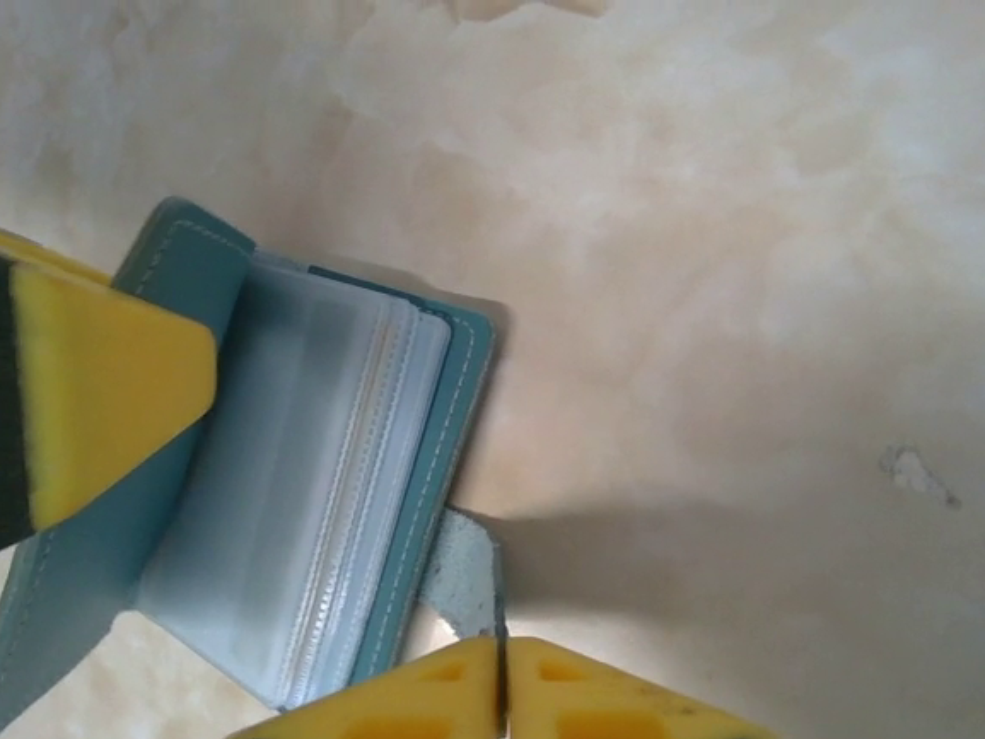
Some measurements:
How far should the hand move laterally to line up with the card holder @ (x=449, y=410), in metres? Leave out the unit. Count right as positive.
-0.01

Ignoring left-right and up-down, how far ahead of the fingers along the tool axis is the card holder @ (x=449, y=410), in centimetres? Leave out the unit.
5

